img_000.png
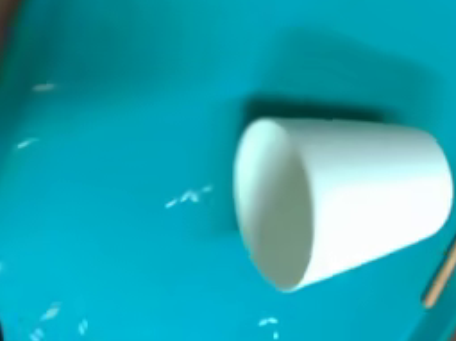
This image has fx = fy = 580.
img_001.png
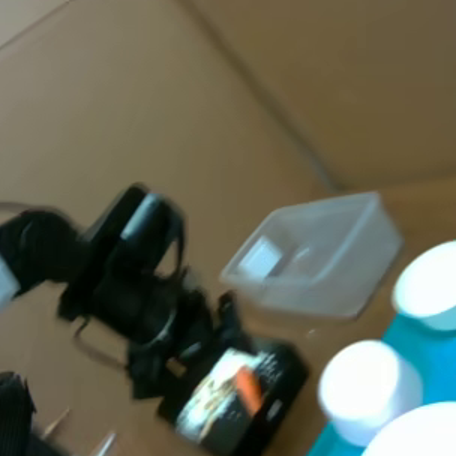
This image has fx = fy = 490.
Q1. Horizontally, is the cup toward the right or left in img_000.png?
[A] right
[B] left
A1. A

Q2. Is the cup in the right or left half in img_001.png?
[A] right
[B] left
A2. A

